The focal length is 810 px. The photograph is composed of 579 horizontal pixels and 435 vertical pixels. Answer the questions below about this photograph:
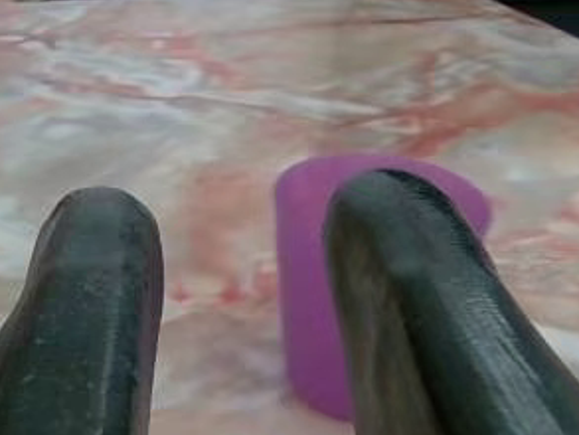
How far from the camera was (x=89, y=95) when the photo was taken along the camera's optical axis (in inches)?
23.28

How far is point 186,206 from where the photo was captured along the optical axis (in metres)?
0.448

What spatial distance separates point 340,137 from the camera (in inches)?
21.45

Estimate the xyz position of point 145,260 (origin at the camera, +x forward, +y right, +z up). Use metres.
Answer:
(0.087, -0.016, -0.005)

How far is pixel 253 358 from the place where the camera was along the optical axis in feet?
1.110

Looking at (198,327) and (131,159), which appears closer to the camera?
(198,327)

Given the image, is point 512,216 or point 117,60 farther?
point 117,60

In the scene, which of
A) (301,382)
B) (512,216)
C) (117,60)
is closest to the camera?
(301,382)

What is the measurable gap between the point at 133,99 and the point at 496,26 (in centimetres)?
41.1

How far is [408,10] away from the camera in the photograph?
869 mm

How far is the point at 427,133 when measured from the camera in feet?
1.841

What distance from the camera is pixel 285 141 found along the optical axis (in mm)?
537

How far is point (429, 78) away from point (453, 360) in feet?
2.018

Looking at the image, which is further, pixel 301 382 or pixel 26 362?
pixel 301 382

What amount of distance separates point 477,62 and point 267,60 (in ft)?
0.599

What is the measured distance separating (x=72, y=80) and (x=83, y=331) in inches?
23.13

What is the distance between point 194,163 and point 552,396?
0.442m

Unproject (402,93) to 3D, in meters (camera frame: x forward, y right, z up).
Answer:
(0.626, 0.084, 0.096)

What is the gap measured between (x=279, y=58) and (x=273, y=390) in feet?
1.399

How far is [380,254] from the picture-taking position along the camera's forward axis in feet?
0.290

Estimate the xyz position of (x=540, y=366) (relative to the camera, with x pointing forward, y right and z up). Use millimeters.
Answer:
(69, 20, -12)

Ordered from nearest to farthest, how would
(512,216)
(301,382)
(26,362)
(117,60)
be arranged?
1. (26,362)
2. (301,382)
3. (512,216)
4. (117,60)

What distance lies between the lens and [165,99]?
0.594 m
